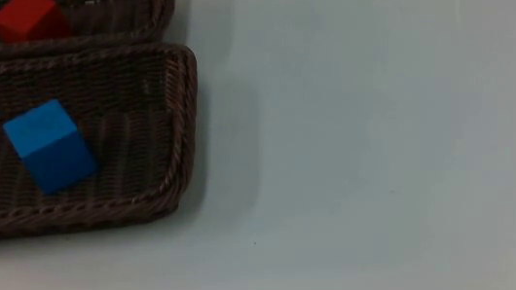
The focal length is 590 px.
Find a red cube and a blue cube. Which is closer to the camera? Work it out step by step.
Red cube: at (32, 17), depth ≈ 59.5 cm
Blue cube: at (45, 136), depth ≈ 48.5 cm
Comparison: 48.5 < 59.5
Closer: blue cube
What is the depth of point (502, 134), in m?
0.521
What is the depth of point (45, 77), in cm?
55.5
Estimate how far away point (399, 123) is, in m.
0.543
